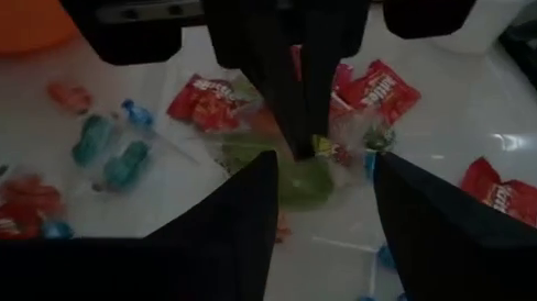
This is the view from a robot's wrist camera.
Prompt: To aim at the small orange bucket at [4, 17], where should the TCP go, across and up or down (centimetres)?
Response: 28.6 to the left, 1.6 up

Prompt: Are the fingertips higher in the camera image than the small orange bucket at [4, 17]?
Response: no

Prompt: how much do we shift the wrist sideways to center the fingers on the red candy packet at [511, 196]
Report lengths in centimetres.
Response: 18.0 to the right

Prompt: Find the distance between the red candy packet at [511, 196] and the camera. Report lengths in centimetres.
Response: 31.6

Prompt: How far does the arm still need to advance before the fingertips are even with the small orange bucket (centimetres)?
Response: 24.7

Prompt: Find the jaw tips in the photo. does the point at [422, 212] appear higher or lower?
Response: lower

